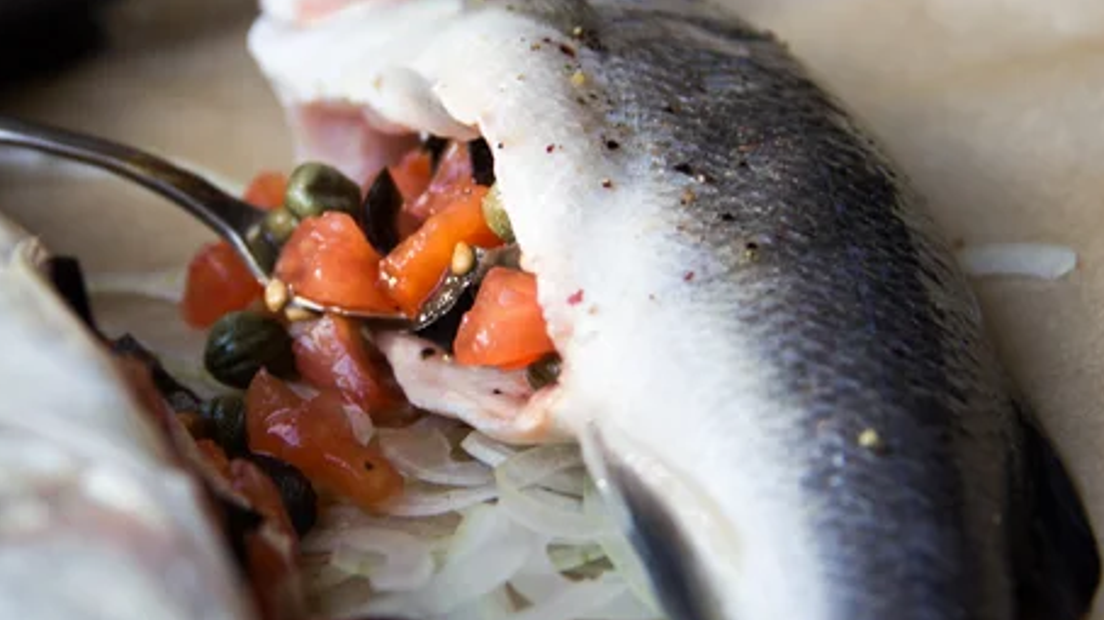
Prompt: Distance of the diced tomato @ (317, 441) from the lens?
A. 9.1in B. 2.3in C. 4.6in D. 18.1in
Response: A. 9.1in

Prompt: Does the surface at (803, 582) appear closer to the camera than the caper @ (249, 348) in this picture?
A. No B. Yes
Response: B. Yes

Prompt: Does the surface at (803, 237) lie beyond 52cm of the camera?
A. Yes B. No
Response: B. No

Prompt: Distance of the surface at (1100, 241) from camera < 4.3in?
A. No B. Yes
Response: A. No

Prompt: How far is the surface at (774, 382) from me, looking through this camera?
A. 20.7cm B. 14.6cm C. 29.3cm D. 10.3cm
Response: A. 20.7cm

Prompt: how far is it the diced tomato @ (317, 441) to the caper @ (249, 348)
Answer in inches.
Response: 0.8in

